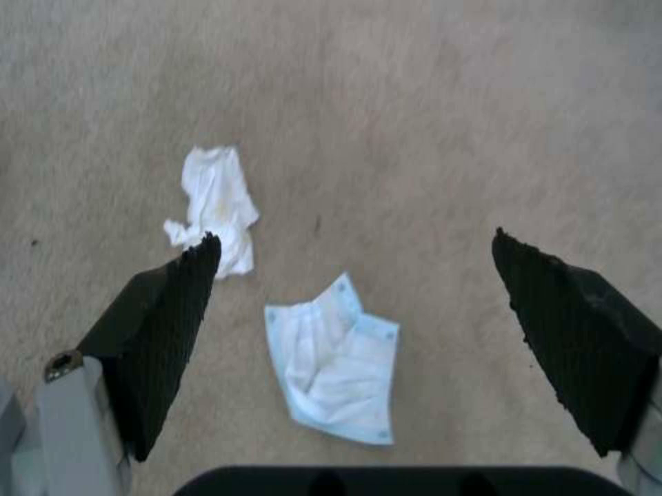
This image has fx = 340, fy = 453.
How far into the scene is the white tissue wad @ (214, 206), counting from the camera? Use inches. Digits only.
13.5
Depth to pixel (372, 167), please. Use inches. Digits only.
15.6
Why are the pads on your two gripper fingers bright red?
They aren't red; the pads on my gripper fingers are black.
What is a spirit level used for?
It is used to check whether a surface is perfectly horizontal or vertical.
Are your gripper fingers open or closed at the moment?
They are open, with a wide gap between them.
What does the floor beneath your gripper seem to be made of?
It seems to be covered in short-pile carpet.
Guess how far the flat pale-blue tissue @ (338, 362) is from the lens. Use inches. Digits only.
12.1
